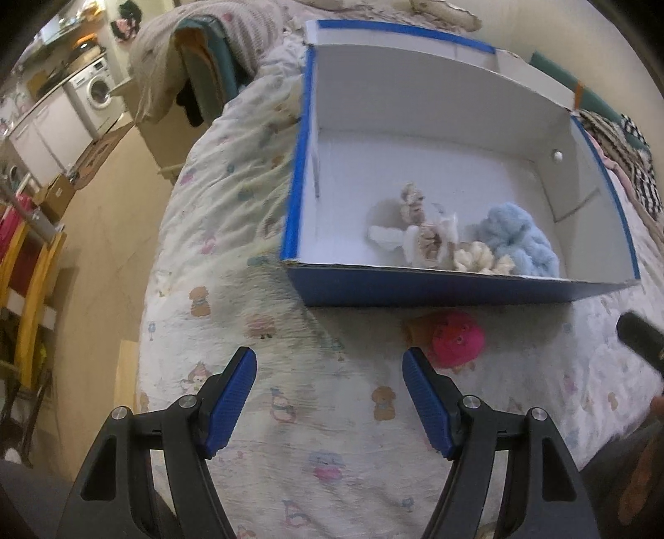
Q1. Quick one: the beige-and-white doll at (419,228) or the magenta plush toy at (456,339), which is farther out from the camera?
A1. The beige-and-white doll.

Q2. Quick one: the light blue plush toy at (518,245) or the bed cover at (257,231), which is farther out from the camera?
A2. The bed cover.

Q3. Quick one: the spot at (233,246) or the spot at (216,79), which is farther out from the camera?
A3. The spot at (216,79).

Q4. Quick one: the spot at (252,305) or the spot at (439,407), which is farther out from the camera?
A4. The spot at (252,305).

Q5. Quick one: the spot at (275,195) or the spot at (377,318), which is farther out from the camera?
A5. The spot at (275,195).

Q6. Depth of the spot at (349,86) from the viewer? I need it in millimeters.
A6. It's about 213 mm away.

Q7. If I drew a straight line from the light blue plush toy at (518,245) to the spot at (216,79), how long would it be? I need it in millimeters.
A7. Approximately 561 mm.

